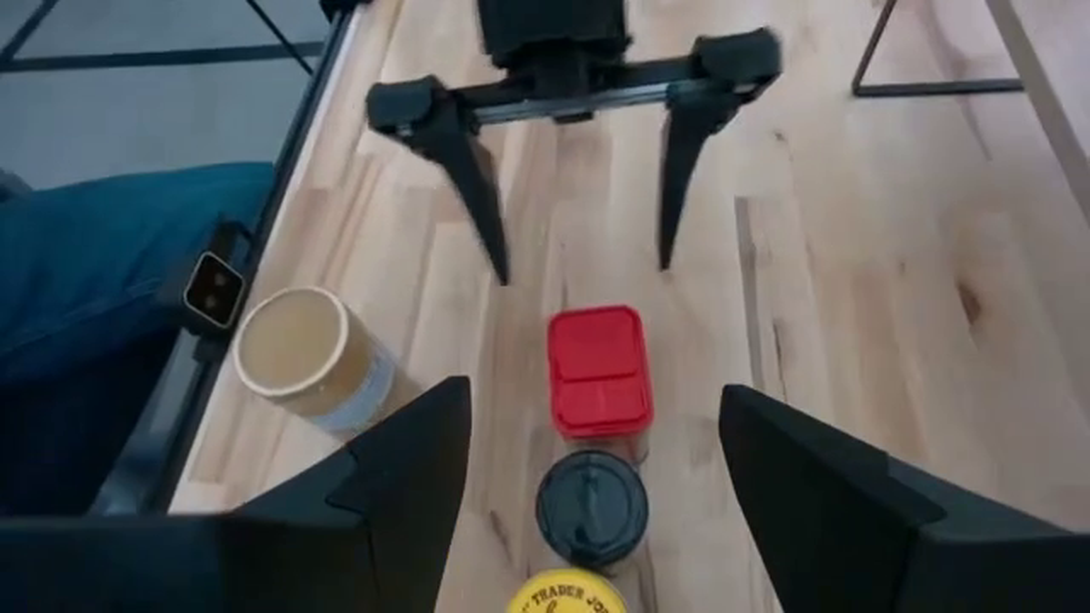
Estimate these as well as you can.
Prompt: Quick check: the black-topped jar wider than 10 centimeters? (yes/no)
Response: No

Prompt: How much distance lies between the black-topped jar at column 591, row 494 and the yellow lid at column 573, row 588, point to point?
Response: 3.4 centimeters

